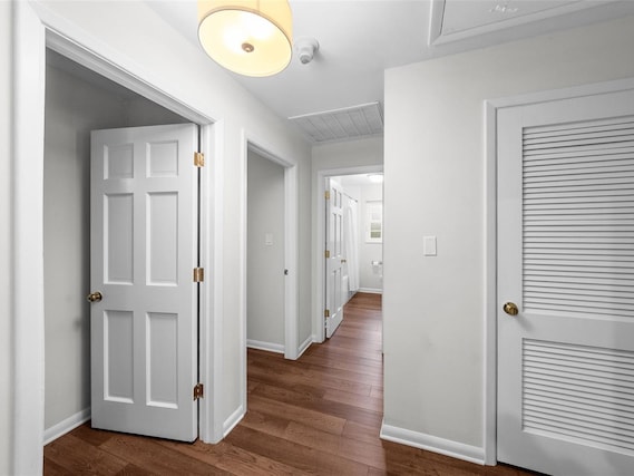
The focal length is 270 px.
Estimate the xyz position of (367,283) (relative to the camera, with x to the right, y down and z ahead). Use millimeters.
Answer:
(1190, 1074, 6270)

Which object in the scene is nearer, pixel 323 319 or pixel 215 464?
pixel 215 464

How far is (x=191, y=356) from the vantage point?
168 centimetres

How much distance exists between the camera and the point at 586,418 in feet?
4.48

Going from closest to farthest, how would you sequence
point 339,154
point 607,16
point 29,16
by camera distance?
point 29,16 → point 607,16 → point 339,154

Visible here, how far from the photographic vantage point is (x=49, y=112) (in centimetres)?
173

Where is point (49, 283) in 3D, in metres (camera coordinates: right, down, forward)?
(-1.69, 0.29, 1.73)

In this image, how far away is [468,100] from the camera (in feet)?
5.07

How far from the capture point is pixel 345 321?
13.6 feet

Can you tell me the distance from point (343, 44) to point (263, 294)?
2488 millimetres

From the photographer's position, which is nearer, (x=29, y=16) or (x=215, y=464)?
(x=29, y=16)

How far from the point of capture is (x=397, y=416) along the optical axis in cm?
171

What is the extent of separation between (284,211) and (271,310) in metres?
1.15

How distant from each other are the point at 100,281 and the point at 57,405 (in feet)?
2.76

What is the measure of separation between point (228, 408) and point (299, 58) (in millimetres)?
2299

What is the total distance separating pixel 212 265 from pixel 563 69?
2244 millimetres

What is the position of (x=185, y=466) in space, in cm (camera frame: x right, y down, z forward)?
(-74, 128, 152)

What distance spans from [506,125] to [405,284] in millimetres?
1079

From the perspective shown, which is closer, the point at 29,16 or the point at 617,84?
the point at 29,16

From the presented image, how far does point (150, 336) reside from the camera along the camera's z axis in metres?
1.72

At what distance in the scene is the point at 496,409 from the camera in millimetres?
1508

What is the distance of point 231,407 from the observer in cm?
185

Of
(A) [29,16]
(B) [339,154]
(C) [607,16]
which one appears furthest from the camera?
(B) [339,154]
